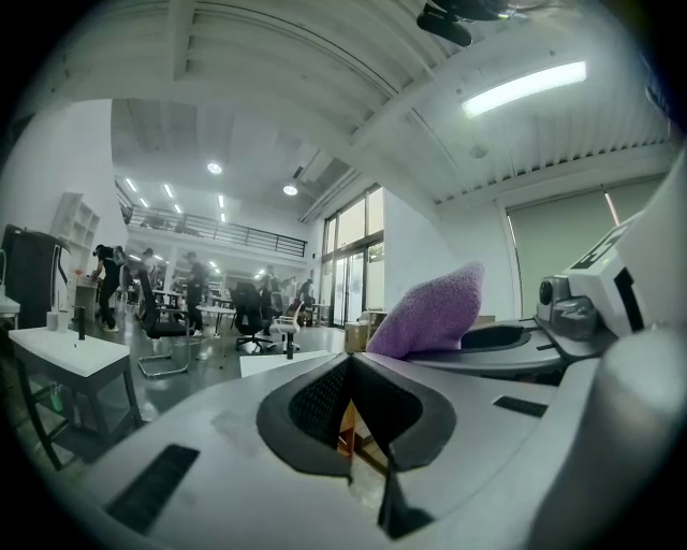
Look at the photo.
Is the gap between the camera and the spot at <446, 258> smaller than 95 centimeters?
no

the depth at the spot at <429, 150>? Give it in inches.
58.7 inches or so.

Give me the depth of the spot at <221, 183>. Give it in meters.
4.272 meters, roughly.

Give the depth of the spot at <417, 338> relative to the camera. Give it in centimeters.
9.9 centimeters, roughly.

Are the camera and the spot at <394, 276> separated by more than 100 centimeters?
yes

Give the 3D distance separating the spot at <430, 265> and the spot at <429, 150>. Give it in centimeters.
Approximately 174.4 centimeters.

